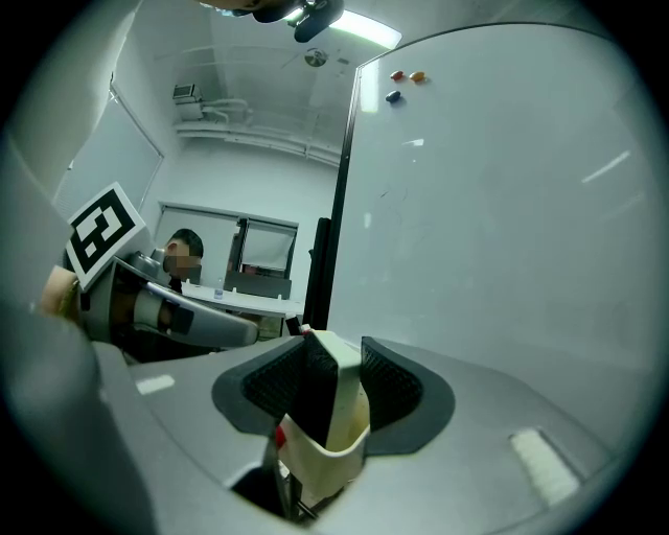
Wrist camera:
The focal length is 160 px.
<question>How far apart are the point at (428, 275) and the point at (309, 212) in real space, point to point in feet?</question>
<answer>7.1 feet</answer>
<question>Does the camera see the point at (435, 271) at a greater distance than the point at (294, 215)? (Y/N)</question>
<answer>N</answer>
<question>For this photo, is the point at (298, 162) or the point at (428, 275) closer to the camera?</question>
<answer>The point at (428, 275)</answer>
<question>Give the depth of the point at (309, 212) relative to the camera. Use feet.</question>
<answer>7.0 feet</answer>
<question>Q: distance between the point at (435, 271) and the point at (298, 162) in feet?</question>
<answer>8.3 feet</answer>
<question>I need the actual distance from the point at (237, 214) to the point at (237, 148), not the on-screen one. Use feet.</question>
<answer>3.4 feet</answer>
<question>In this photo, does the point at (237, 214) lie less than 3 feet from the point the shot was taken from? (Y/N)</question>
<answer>N</answer>
